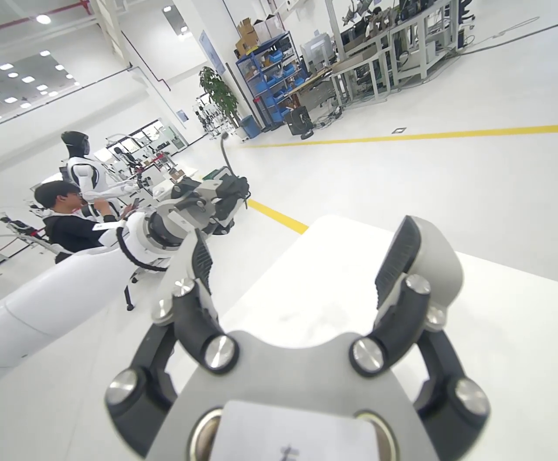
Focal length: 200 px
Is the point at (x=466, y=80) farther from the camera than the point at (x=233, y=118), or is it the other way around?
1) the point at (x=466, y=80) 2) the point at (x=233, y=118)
2
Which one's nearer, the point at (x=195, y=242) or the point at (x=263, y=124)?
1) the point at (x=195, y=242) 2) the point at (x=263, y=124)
1
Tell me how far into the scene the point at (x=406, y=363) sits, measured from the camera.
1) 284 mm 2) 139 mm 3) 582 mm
1
